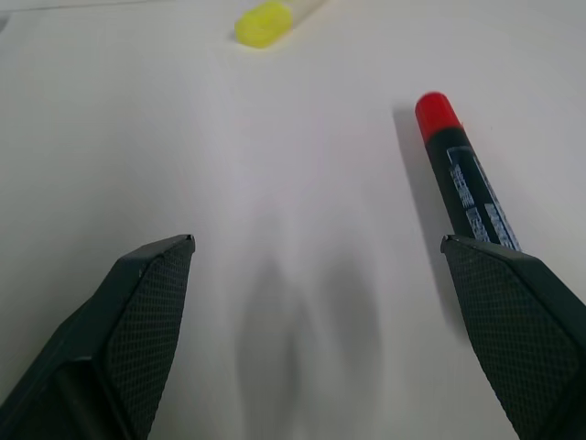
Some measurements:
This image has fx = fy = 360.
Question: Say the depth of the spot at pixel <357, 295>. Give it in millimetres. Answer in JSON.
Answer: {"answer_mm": 137}

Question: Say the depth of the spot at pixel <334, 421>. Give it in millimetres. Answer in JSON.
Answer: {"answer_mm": 112}

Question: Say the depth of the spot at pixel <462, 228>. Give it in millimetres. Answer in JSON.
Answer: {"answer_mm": 145}

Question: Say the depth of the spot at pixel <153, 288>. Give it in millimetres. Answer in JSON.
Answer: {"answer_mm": 72}

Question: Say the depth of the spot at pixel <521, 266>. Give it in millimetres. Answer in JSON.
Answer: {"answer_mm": 71}

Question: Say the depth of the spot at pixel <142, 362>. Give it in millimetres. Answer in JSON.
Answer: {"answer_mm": 67}

